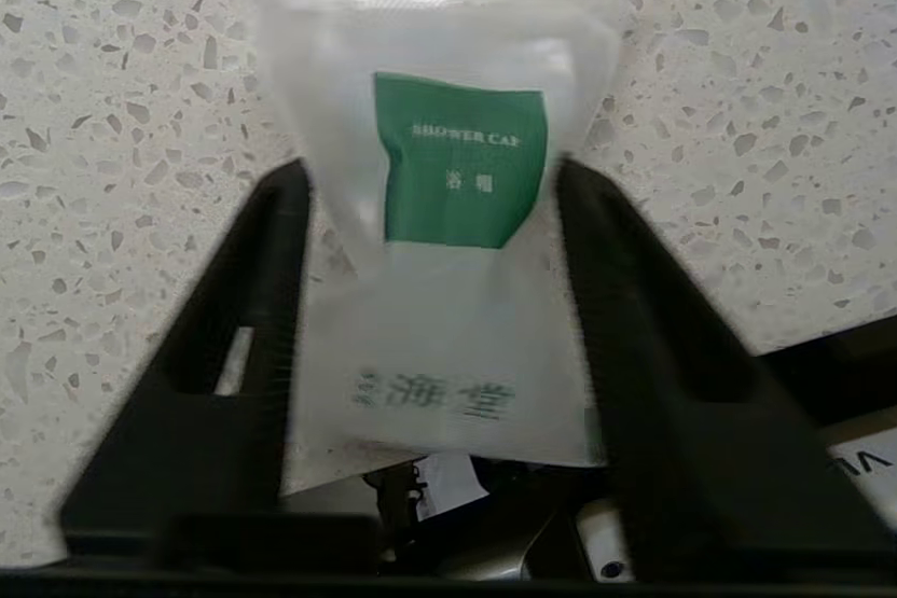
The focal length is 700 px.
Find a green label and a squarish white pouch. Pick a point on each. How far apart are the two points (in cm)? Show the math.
Green label: at (460, 133), depth ≈ 10.9 cm
Squarish white pouch: at (442, 63), depth ≈ 11.4 cm
Gap across the image ≈ 1.2 cm
Depth gap = 11.4 − 10.9 = 0.5 cm
Straight-line distance = √(gap across the image² + depth gap²) = √(1.2² + 0.5²) = 1.3 cm
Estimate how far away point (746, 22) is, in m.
0.135
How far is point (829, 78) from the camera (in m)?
0.137
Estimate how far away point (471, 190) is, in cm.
10.8
